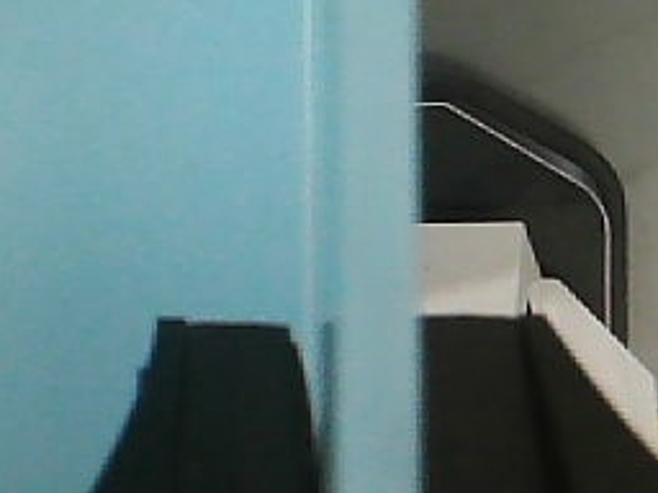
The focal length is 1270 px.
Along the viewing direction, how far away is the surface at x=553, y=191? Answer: 117.5 cm.
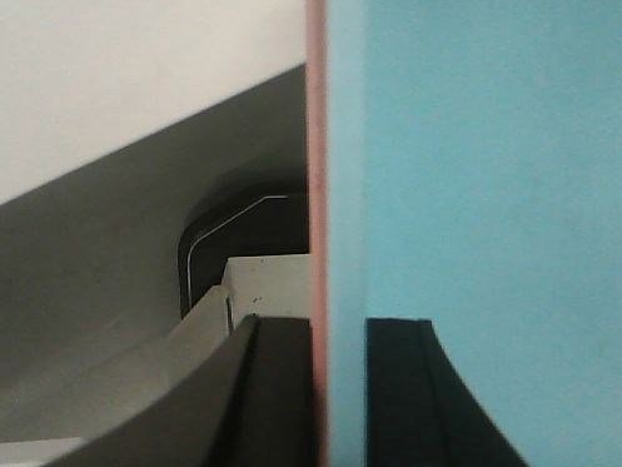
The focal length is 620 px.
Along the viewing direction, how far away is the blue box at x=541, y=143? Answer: 18.2 cm.
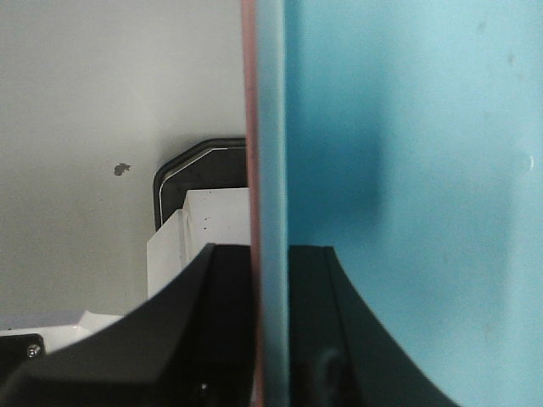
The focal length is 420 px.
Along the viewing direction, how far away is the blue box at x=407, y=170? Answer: 17.1 cm.
